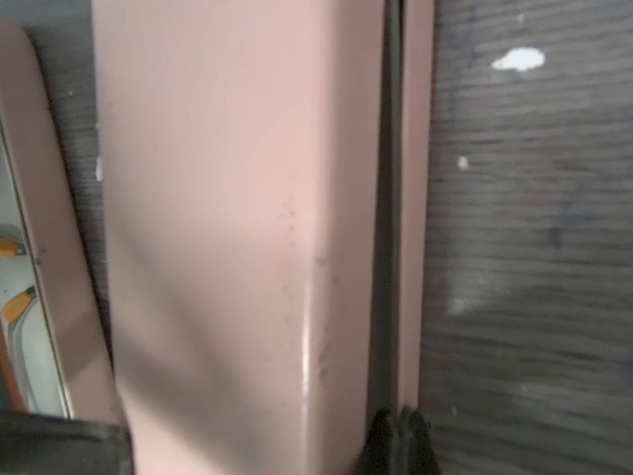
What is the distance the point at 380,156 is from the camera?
0.254ft

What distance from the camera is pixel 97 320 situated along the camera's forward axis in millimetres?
169

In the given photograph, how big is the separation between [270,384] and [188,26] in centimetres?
6.4

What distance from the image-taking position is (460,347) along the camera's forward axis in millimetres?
97

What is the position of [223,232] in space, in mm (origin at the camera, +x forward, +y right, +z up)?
(88, -17, 1)

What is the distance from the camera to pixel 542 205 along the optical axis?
0.257 feet

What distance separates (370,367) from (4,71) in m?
0.149

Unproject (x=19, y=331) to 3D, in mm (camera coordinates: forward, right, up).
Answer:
(198, -108, -31)

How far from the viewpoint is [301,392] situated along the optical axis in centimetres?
8.0

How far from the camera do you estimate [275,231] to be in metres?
0.079

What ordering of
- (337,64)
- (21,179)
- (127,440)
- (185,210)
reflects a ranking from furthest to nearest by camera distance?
(21,179) → (127,440) → (185,210) → (337,64)

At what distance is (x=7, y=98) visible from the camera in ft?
0.518

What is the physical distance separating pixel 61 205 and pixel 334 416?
128mm

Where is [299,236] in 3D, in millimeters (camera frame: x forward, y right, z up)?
(76, -2, 0)

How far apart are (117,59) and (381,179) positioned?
63 millimetres

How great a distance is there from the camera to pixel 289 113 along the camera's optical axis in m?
0.073

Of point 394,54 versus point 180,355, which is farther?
point 180,355

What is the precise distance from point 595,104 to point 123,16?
9.7 cm

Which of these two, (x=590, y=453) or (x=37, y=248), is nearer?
(x=590, y=453)

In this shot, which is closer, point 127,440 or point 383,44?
point 383,44

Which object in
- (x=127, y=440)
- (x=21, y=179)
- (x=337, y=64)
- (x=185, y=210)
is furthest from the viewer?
(x=21, y=179)

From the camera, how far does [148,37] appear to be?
9.3 centimetres

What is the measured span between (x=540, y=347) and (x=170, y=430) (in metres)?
0.084
